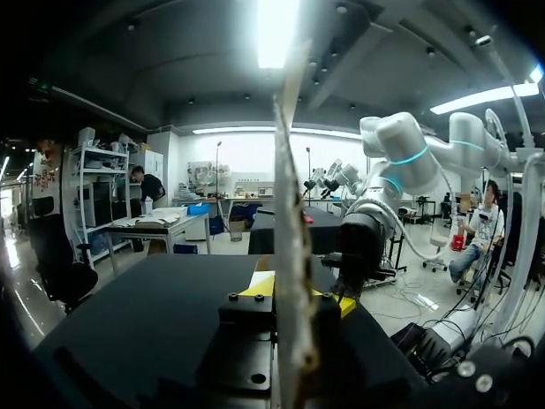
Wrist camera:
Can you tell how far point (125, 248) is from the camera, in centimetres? About 257.4 cm
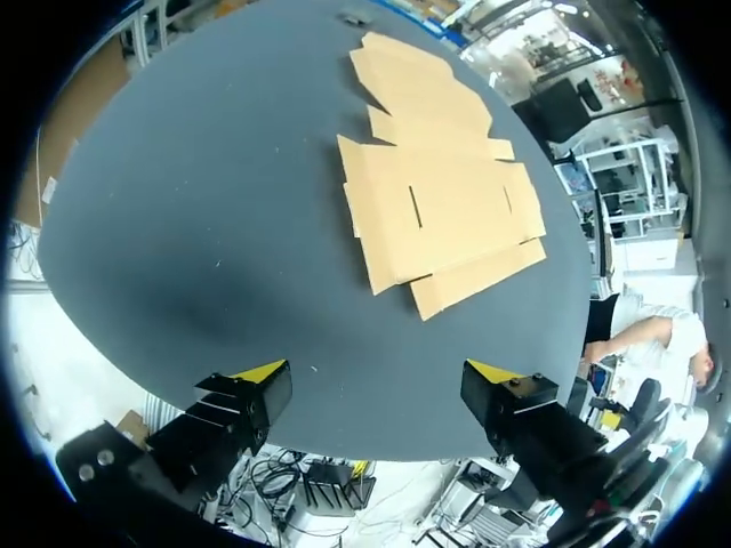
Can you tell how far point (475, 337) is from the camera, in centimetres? About 26.9 cm
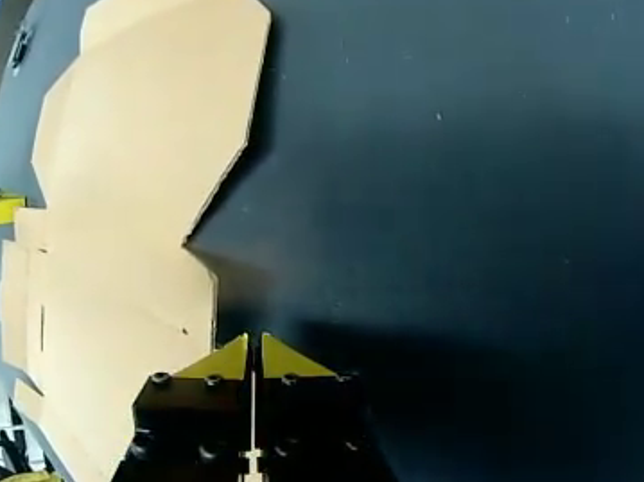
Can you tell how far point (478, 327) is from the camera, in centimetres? About 9.9 cm
